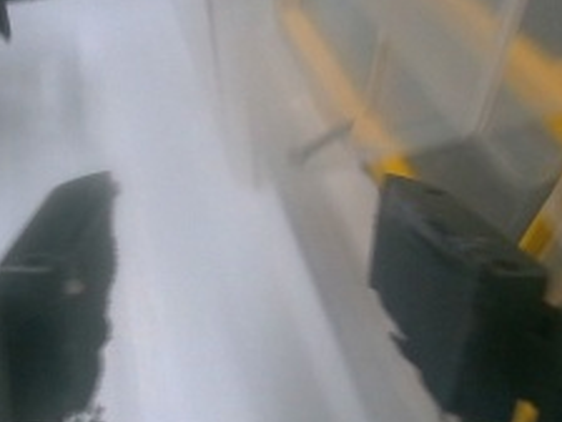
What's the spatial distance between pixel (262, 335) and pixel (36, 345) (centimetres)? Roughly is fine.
19 centimetres
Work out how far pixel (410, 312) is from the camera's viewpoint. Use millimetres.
95 millimetres
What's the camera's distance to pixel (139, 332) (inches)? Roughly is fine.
10 inches
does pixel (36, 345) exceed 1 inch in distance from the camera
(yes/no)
yes
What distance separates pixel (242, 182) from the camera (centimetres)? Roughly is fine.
31 centimetres
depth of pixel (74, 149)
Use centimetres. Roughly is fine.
32 centimetres
